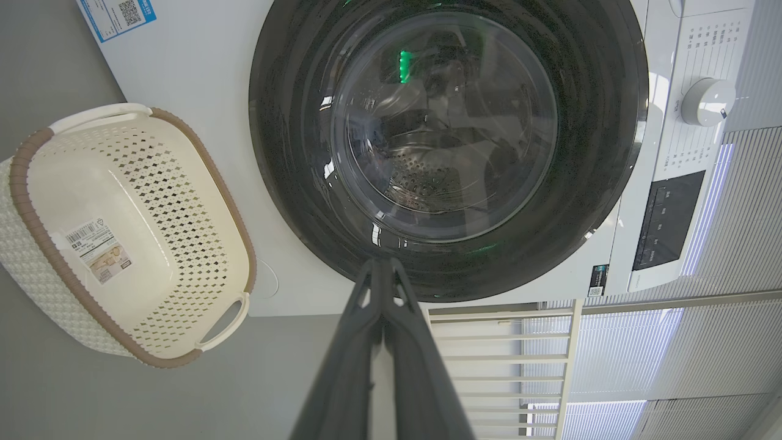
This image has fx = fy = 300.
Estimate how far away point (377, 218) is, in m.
0.461
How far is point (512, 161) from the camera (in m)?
0.397
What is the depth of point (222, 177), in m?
0.456
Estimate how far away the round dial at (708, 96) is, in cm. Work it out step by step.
Actual size ≈ 5.1 cm
Opposite edges: (704, 126), (711, 77)
Size in pixels = √((711 - 704)² + (126 - 77)²) = 49 px
Distance = focal length · actual size / size in pixels = 300 · 5.1 / 49 = 31.2 cm
